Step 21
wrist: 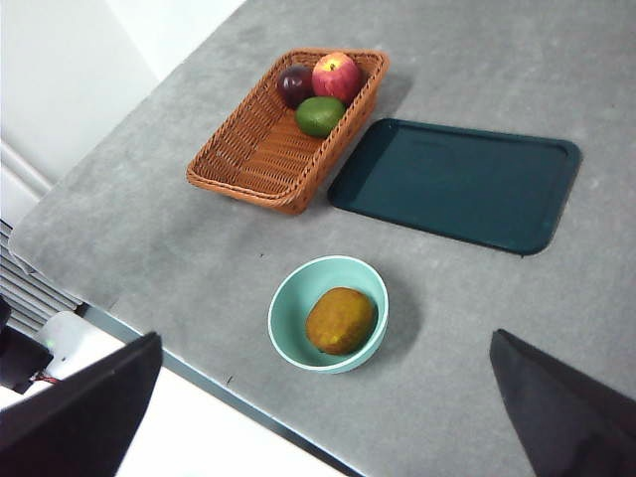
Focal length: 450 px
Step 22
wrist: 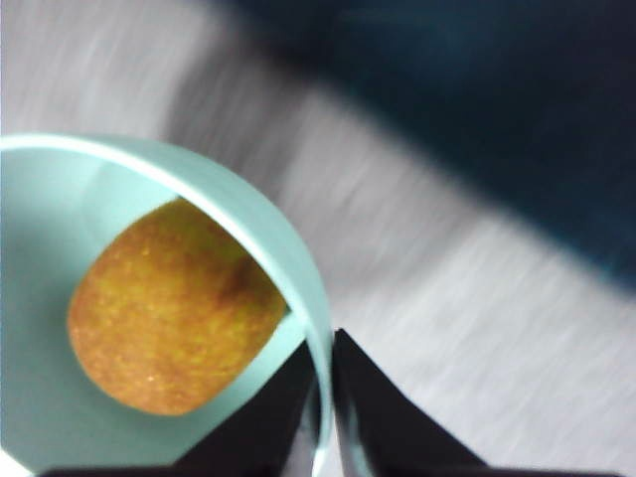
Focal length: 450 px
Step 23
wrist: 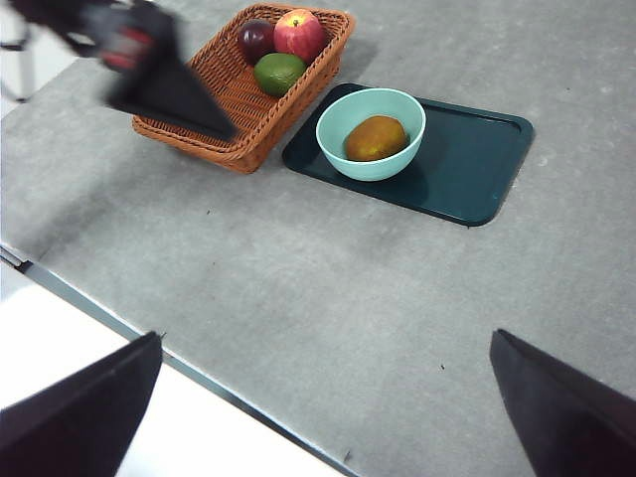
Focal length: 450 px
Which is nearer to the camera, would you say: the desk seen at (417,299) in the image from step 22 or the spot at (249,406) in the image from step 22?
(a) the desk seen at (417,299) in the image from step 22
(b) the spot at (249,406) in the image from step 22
(b)
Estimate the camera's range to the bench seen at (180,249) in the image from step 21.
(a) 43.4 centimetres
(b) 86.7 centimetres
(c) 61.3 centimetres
(c)
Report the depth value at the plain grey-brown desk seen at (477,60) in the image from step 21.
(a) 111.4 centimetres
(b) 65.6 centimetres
(b)
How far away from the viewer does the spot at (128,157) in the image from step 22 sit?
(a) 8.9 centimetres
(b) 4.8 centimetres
(a)
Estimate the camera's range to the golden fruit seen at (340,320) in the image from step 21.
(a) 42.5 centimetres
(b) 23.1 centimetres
(a)
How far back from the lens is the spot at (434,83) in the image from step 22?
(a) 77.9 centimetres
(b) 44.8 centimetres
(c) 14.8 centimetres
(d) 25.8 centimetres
(c)
